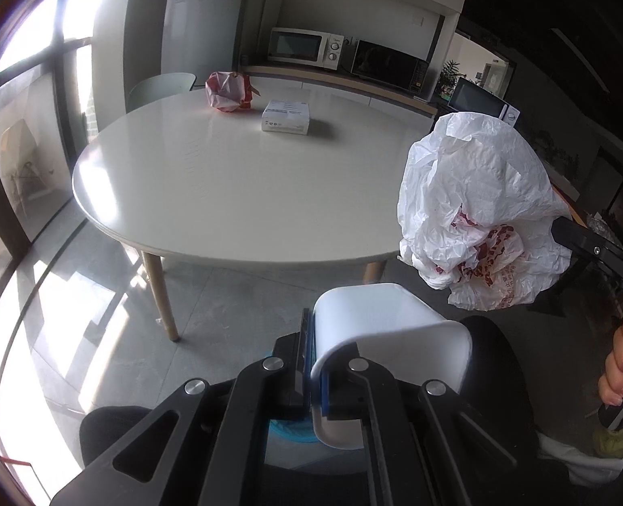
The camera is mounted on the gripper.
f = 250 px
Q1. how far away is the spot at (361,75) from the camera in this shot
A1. Approx. 1.185 m

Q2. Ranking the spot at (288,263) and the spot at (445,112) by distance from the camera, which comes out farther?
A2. The spot at (445,112)

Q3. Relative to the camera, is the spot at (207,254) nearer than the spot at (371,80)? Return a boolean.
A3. True

